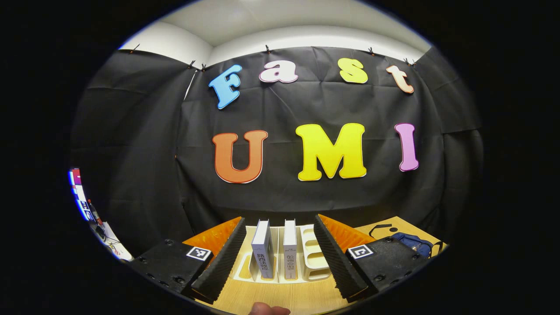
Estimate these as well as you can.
Report the depth value at the point at (219, 204). Use centimeters. Digits only.
63.1
Roughly how far is the point at (317, 171) from the point at (301, 108) in the actual scene in centimeters? Digits only.
33.6
How much distance lies between the point at (262, 96) and the point at (368, 209), point to point in centimeters? Digits only.
84.7
Depth to the point at (317, 171), please. Use centimeters. Digits only.
58.4
Could you estimate how far the point at (262, 96) is from the camera in centimeters? Digits only.
64.1
